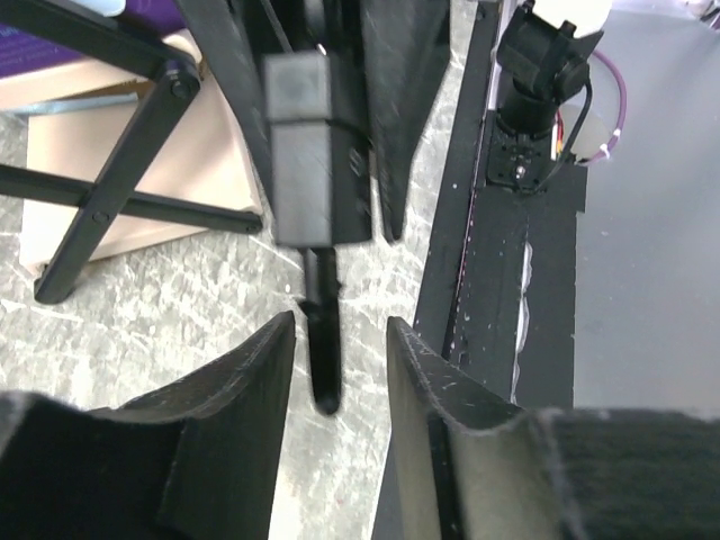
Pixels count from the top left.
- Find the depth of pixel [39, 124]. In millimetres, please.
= 535
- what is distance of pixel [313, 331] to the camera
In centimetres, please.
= 12.2
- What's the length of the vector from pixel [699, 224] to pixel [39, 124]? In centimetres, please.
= 77.7
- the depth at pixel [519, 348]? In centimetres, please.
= 42.4
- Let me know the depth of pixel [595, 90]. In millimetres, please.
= 564
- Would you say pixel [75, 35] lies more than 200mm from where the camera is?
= yep
